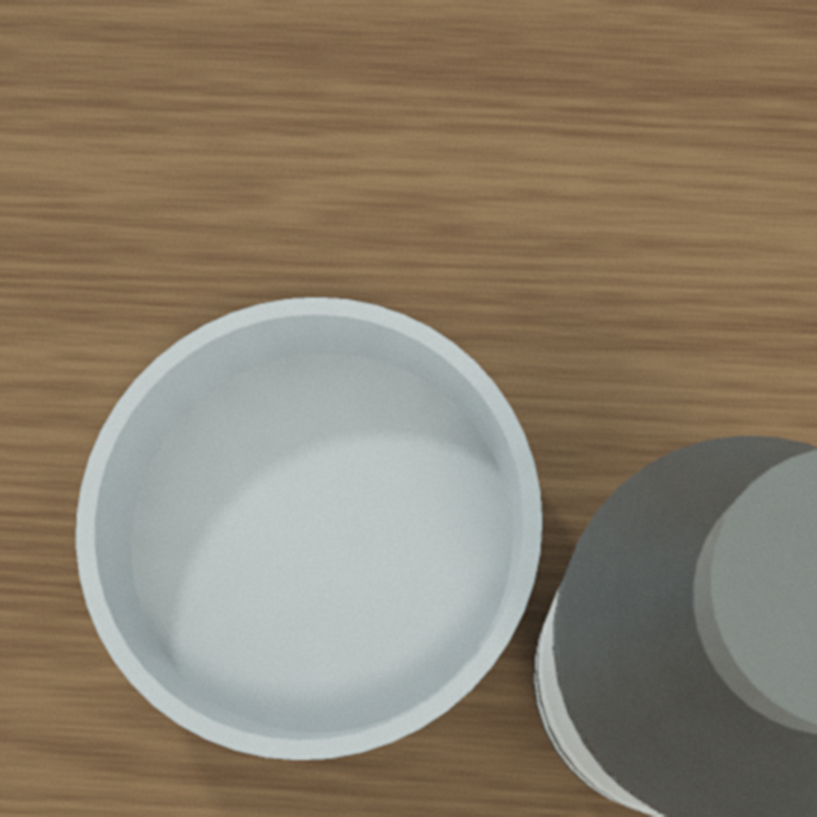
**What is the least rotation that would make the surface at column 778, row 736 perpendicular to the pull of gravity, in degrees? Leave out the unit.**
65

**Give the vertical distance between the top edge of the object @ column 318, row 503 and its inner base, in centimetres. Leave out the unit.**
2.3

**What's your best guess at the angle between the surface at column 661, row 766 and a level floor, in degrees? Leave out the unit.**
66

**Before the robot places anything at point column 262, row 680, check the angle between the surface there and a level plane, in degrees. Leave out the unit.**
0

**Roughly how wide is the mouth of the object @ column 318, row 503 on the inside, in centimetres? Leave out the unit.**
9.1

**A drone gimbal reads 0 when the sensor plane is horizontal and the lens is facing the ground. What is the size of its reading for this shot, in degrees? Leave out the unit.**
15

